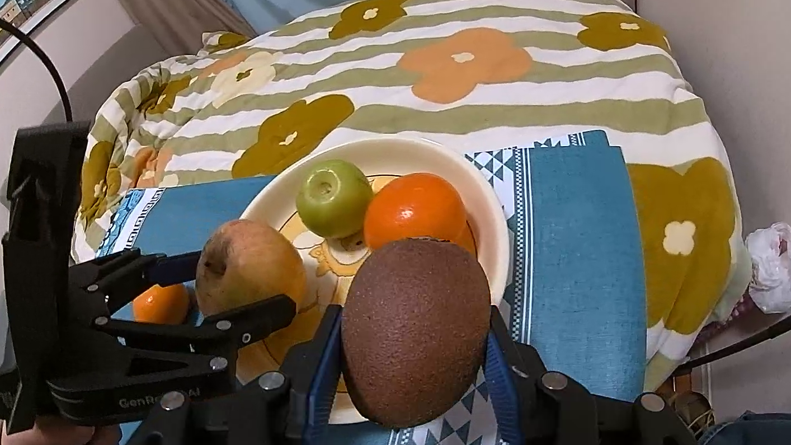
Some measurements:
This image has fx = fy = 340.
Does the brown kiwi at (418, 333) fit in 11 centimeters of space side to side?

yes

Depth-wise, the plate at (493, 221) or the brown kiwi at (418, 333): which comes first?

The brown kiwi, I think.

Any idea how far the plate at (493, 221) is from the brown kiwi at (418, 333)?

Just about 11.0 centimeters.

